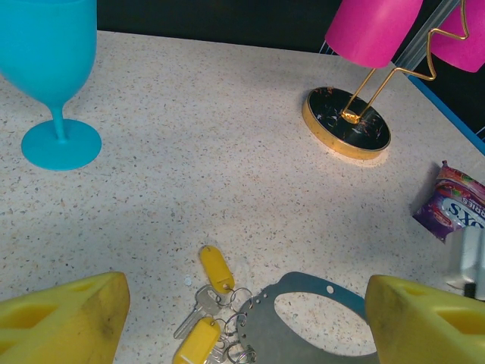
**Which appears later when sweeping across the photo from left to right, the blue goblet or the yellow-tagged key at (194,350)?
Options: the yellow-tagged key | the blue goblet**
the yellow-tagged key

**Compared with the yellow-tagged key at (194,350), which side edge of the frame is the blue goblet closer to, right or left?
Options: right | left**
left

**With image rows numbered from the top starting at zero, is the row number of the blue goblet larger than that of the yellow-tagged key at (194,350)?
Options: yes | no**
no

**If objects were handed over in order from the top of the image to the bottom, which of the blue goblet or the yellow-tagged key at (194,350) would be handed over last?
Options: the blue goblet | the yellow-tagged key**
the yellow-tagged key

